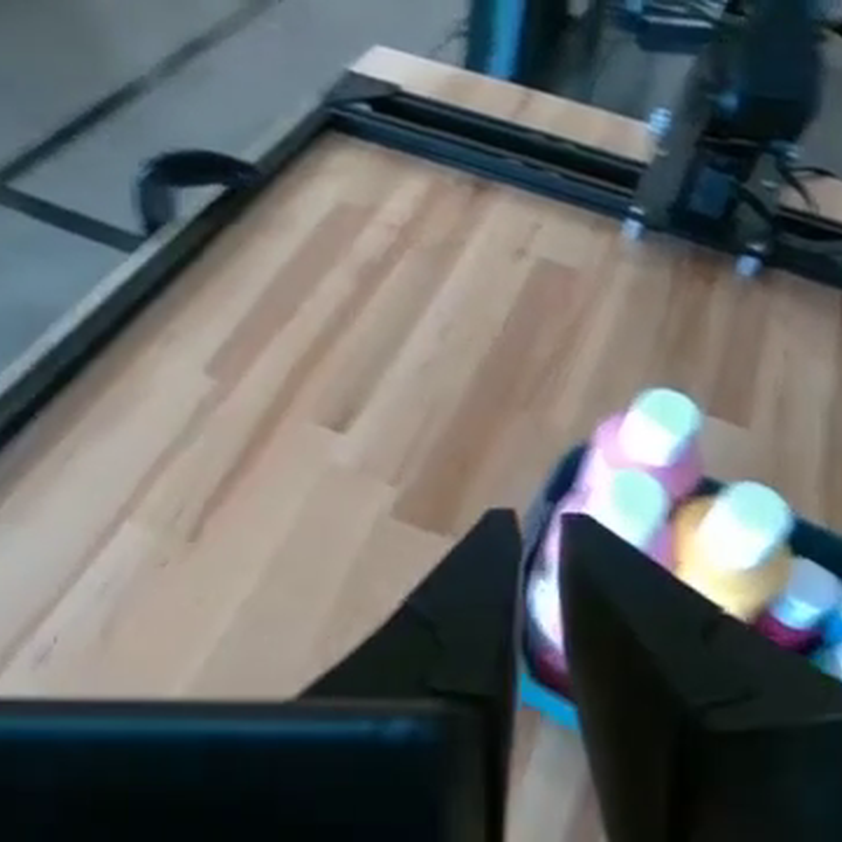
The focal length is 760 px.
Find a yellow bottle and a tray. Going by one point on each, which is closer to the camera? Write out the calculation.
Yellow bottle: pixel (733, 527), depth ≈ 29.1 cm
Tray: pixel (817, 541), depth ≈ 39.4 cm
Comparison: 29.1 < 39.4
Closer to the camera: yellow bottle
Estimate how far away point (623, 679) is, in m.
0.07
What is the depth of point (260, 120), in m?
2.29
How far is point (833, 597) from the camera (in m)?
0.35
